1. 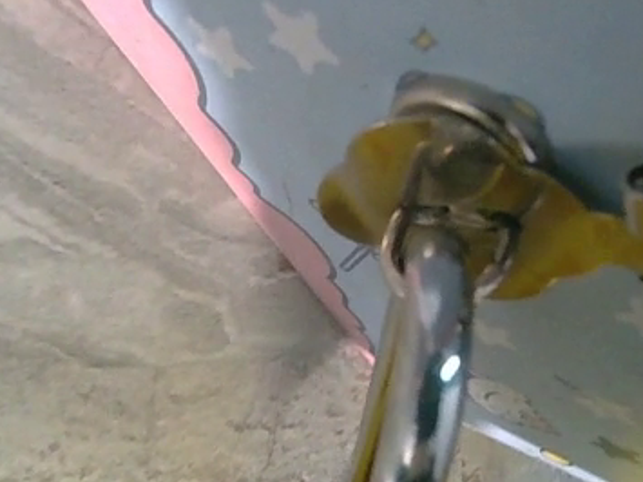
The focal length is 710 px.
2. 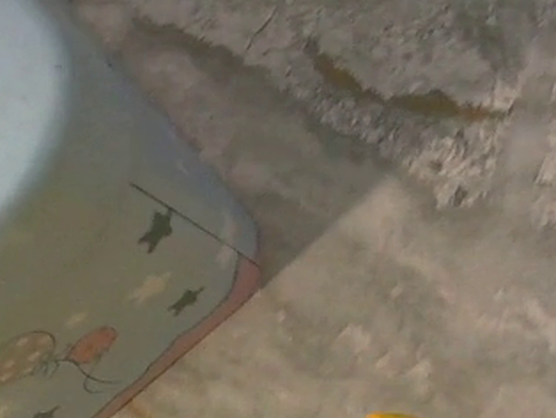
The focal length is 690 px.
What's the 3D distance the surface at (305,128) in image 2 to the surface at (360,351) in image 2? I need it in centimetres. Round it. 4 cm
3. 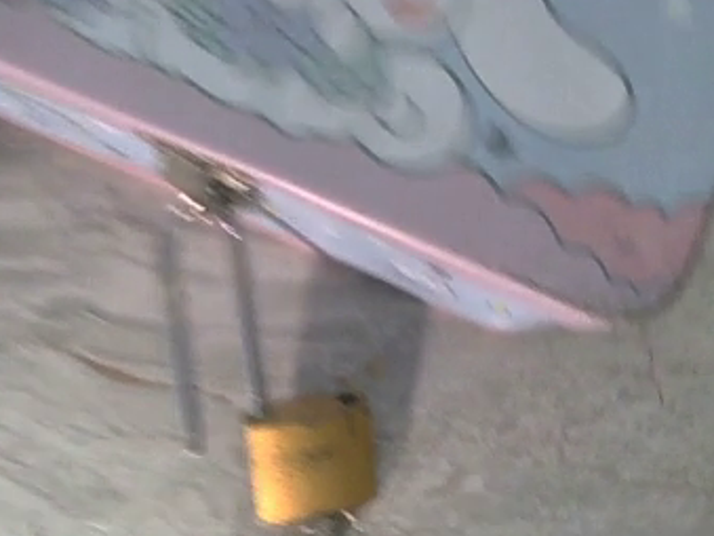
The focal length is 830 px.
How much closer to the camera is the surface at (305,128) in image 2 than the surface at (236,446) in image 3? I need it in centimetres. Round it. 7 cm
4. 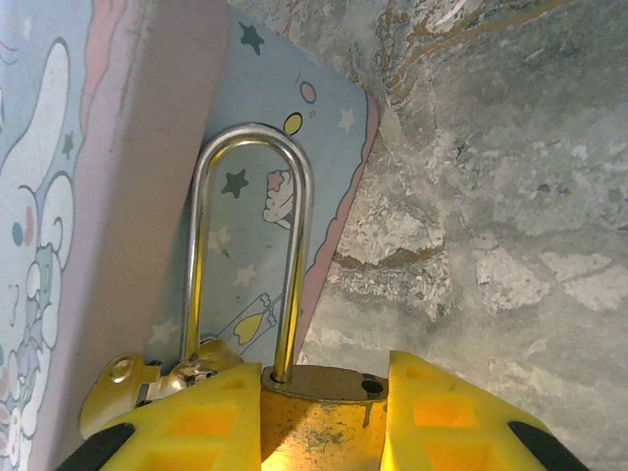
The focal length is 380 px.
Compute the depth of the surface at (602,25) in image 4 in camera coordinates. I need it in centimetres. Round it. 8 cm
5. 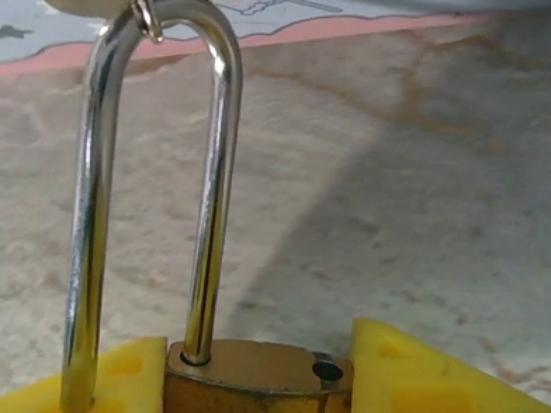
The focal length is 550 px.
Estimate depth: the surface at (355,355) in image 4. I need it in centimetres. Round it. 12 cm
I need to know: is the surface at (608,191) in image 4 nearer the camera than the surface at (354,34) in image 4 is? yes
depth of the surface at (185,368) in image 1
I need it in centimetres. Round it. 9 cm
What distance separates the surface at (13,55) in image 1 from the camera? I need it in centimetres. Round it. 7 cm
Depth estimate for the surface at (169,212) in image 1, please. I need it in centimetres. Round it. 9 cm
